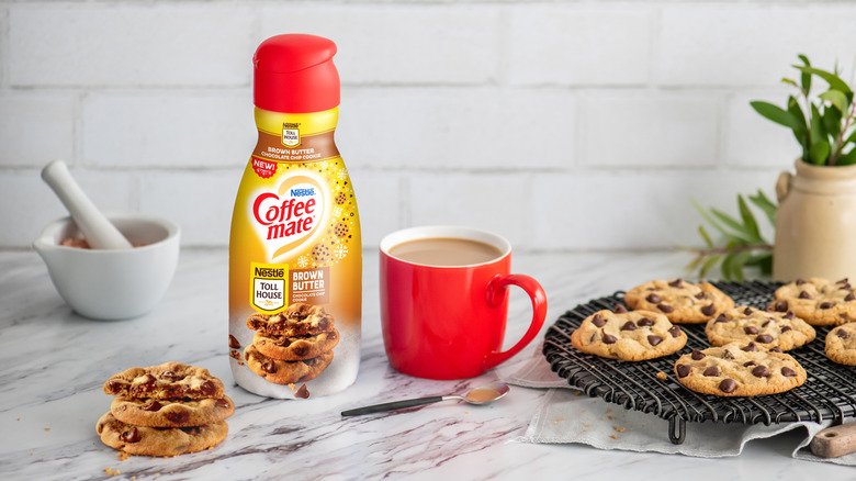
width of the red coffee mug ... 11.5 centimetres.
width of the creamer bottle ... 8.4 centimetres.
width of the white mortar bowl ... 9.9 centimetres.
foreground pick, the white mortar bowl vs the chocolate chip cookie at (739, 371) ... The chocolate chip cookie.
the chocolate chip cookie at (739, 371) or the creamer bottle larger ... The creamer bottle.
